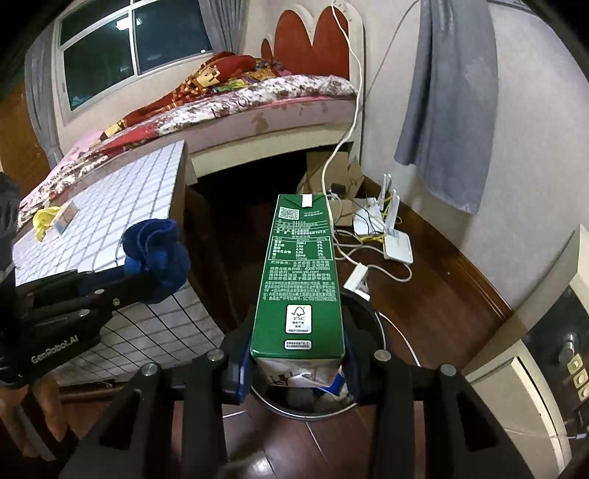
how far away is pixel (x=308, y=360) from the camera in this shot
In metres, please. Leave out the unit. 0.080
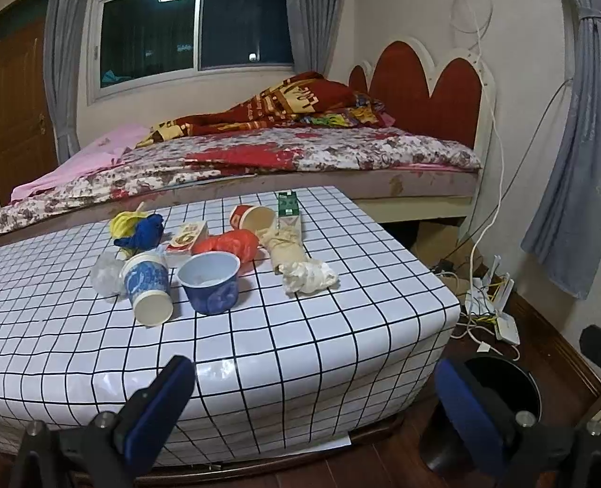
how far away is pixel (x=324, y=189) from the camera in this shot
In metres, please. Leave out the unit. 0.762
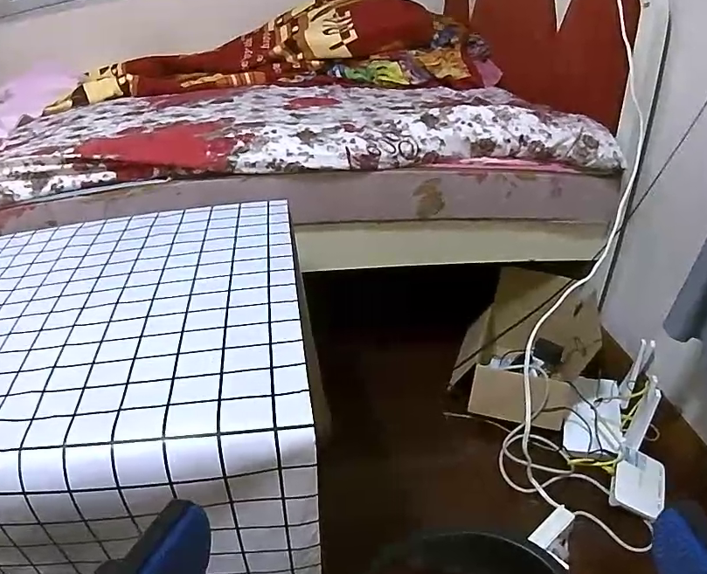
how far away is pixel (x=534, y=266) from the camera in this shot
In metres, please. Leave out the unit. 1.180
